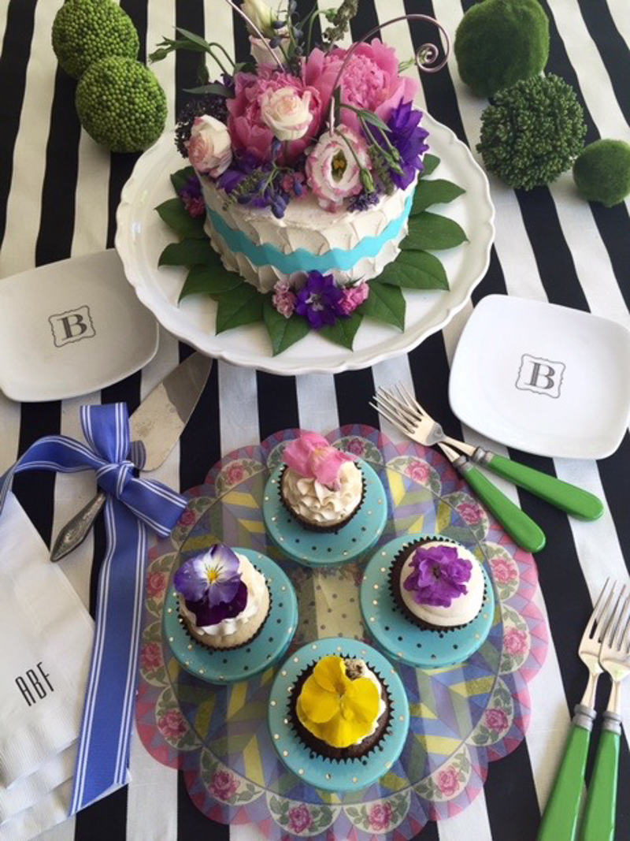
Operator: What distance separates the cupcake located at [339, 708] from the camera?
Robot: The camera is 78.0 centimetres from the cupcake located at [339, 708].
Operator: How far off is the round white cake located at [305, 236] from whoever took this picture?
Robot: Depth: 87.5 centimetres.
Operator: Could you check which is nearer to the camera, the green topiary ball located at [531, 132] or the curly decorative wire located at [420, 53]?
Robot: That would be the curly decorative wire.
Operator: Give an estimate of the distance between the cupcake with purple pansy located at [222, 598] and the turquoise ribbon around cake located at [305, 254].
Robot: roughly 26.9 centimetres
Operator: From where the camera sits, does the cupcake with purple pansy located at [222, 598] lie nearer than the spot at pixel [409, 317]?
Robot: yep
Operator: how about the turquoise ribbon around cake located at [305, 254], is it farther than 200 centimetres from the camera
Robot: nope
